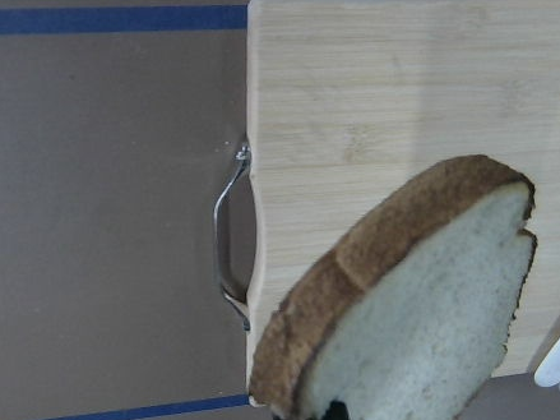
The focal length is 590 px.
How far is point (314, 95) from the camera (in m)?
0.258
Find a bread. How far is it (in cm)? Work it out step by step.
Position in the image: (392, 328)
Edges: (318, 418), (523, 175)
Span in pixels = sqrt((523 - 318)^2 + (418 - 175)^2) = 318 px
Real span: about 9.2 cm
Distance = focal length * real span / span in pixels = 590 * 9.2 / 318 = 17.1 cm
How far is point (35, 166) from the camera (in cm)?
26.8
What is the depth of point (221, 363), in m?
0.356
